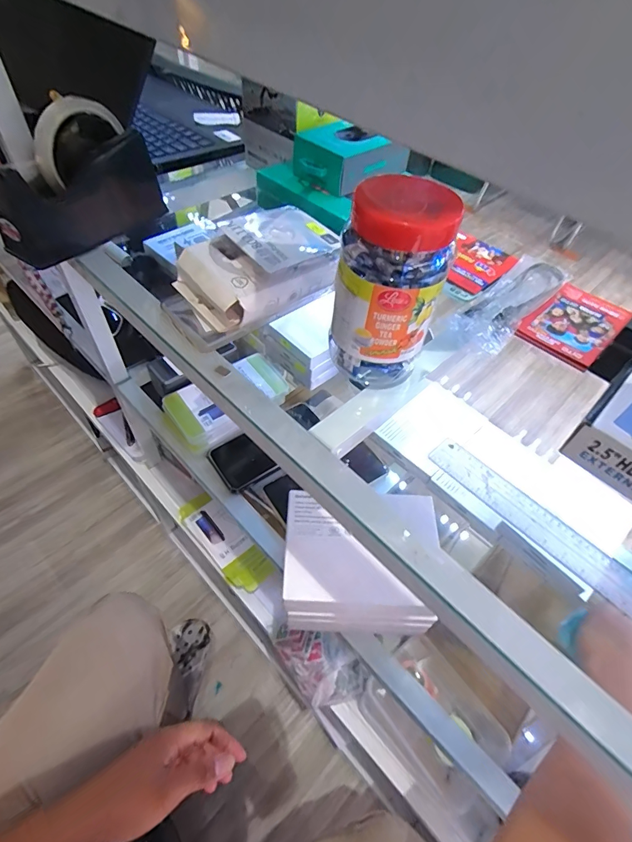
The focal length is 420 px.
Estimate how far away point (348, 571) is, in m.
0.390
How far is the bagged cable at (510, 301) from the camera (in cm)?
41.3
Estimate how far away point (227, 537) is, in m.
0.725
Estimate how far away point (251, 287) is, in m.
0.358
